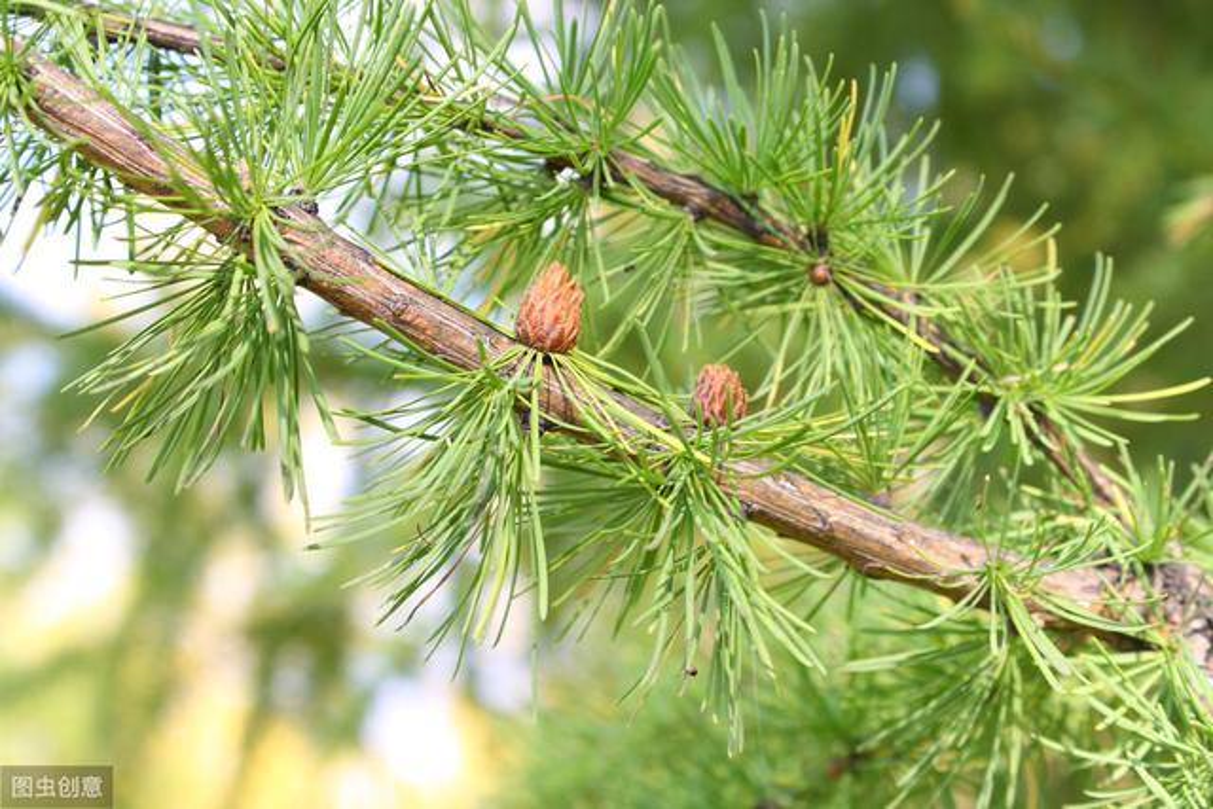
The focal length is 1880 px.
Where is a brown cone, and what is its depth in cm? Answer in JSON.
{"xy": [550, 311], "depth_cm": 27.5}
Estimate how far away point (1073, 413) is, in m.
0.336
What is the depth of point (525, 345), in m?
0.276
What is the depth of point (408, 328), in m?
0.268
